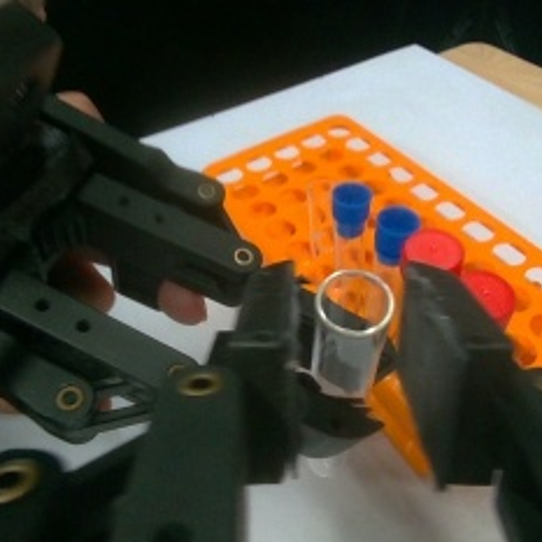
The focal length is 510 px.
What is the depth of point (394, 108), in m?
0.472
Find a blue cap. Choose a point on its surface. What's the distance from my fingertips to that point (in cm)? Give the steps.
Where the fingertips would meet: at (339, 308), depth ≈ 11.2 cm
Blue cap: at (396, 222), depth ≈ 18.5 cm
Forward = object depth - fingertip depth = 18.5 - 11.2 = 7.3 cm
Right of the fingertips ≈ 2.7 cm
Down from the fingertips ≈ -2.7 cm
Straight-line distance = sqrt(forward^2 + right^2 + down^2) = sqrt(7.3^2 + 2.7^2 + (-2.7)^2) = 8.2 cm
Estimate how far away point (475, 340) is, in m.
0.073
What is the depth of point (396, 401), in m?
0.220
